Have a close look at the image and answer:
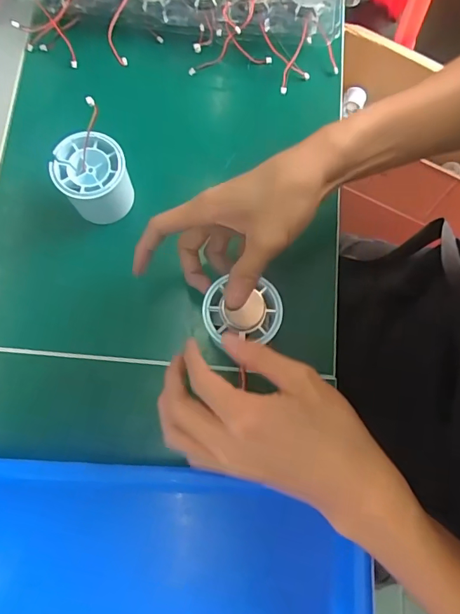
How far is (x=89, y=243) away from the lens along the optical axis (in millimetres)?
371

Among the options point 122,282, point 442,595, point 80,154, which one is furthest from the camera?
point 122,282

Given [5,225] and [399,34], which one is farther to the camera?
[399,34]

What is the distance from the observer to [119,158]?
33.2 cm

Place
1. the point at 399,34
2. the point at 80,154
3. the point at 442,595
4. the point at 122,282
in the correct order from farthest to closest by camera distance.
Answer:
the point at 399,34 → the point at 122,282 → the point at 80,154 → the point at 442,595

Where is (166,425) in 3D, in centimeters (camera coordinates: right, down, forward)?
(-3.8, 7.2, 26.3)

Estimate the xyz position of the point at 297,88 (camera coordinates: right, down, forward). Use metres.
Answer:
(0.064, -0.207, 0.411)

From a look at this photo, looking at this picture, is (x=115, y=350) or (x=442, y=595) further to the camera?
(x=115, y=350)

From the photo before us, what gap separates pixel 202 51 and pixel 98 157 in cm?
15.9

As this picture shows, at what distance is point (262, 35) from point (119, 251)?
23.4 centimetres

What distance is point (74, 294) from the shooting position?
0.363 m

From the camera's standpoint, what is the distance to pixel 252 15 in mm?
382

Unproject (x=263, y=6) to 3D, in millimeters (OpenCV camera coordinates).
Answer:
(29, -264, 381)

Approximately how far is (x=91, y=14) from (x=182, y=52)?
0.086 meters

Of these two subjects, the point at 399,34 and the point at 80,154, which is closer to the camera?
the point at 80,154

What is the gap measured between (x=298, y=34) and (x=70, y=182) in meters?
0.247

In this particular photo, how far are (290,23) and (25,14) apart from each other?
241mm

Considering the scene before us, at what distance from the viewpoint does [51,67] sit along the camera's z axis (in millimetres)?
405

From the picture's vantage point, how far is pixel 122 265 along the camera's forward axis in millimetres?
377

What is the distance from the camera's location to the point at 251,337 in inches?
11.98

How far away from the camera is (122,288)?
373mm

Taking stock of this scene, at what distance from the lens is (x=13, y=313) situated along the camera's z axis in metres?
0.351

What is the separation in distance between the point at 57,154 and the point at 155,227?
10.8 centimetres
